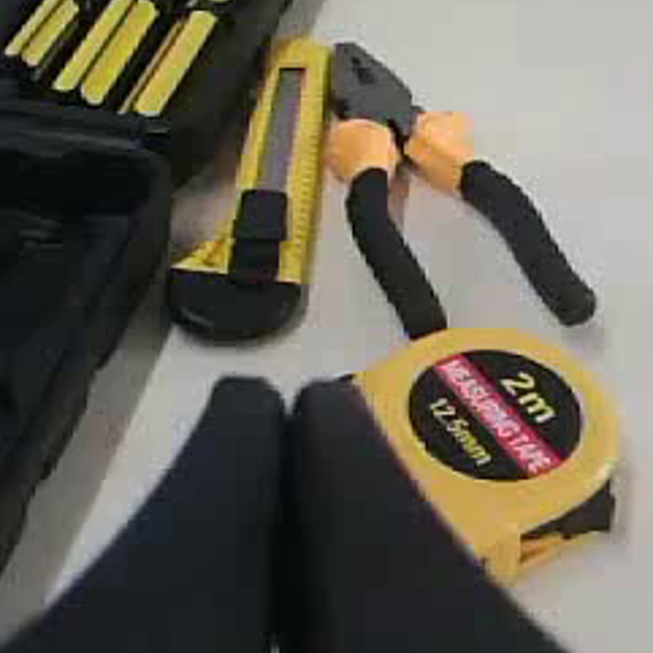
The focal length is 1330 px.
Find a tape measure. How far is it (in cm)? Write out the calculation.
Position in the image: (502, 426)
Opposite edges: (447, 332), (571, 542)
Apparent span = sqrt((571 - 447)**2 + (542 - 332)**2) = 244 px
True span ~ 5.8 cm
Distance from the camera = focal length * true span / apparent span = 1330 * 5.8 / 244 = 31.6 cm
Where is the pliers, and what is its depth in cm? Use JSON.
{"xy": [380, 128], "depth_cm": 41.2}
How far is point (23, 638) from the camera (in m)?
0.074
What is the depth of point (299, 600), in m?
0.095
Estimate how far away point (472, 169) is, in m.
0.399
